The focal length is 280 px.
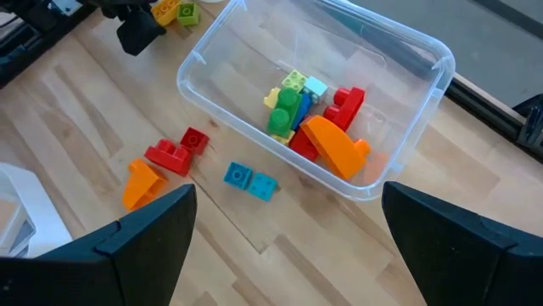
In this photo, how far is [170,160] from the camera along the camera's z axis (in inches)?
16.15

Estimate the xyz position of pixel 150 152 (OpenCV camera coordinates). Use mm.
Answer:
(-180, -1, 417)

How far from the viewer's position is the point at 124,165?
1.480ft

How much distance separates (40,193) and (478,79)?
1.682 m

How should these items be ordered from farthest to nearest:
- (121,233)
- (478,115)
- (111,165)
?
(111,165)
(478,115)
(121,233)

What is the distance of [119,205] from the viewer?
0.434m

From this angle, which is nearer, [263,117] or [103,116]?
[263,117]

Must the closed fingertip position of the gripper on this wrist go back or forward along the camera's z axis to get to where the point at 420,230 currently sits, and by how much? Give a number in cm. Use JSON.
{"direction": "back", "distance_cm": 2.5}

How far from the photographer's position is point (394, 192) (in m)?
0.099

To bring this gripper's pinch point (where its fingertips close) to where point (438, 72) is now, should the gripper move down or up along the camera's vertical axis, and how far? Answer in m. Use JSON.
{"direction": "up", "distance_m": 0.099}

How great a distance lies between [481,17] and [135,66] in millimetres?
1693

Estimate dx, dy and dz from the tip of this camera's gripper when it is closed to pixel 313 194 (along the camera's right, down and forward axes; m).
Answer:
(0.053, 0.041, 0.292)

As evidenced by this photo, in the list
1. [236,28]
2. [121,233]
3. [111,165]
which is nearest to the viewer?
[121,233]

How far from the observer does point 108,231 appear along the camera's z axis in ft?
0.223

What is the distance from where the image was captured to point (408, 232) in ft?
0.298

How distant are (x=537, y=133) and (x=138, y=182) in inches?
21.72

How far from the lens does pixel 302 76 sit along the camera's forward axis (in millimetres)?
427

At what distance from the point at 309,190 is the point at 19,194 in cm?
42.1

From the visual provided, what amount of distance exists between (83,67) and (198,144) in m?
0.298

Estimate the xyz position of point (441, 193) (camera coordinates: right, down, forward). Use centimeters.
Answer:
(23.7, 5.5, 37.9)

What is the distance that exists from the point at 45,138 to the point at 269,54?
1.386 ft

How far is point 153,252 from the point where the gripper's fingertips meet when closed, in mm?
55

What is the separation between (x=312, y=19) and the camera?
1.575 ft

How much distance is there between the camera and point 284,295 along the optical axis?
1.214 feet

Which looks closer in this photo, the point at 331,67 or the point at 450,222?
the point at 450,222

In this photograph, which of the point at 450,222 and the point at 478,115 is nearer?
the point at 450,222

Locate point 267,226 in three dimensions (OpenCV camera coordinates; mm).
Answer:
(-3, 105, 397)
